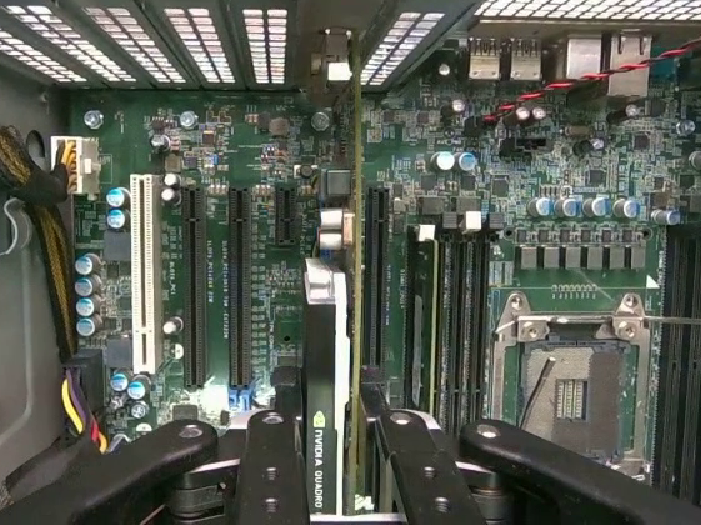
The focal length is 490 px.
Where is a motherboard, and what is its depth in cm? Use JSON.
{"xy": [215, 139], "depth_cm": 22.1}
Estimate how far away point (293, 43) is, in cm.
15.4
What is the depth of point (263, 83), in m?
0.21
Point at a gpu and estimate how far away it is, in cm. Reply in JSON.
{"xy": [325, 338], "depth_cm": 13.0}
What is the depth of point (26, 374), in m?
0.20
